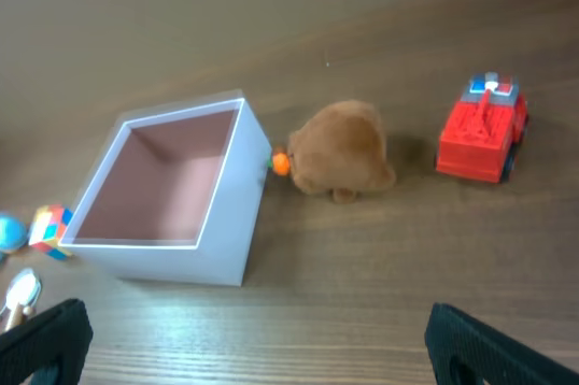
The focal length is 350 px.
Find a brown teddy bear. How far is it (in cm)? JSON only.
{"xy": [333, 158], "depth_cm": 32.7}
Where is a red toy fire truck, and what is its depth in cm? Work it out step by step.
Location: (483, 132)
Edges: (467, 178), (503, 79)
Size in pixels = sqrt((503 - 467)**2 + (178 - 79)**2) = 105 px
Actual size ~ 9.1 cm
Distance = focal length * actual size / size in pixels = 350 * 9.1 / 105 = 30.3 cm
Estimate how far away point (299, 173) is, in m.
0.361
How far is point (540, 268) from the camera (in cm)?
27.1
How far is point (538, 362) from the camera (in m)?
0.062
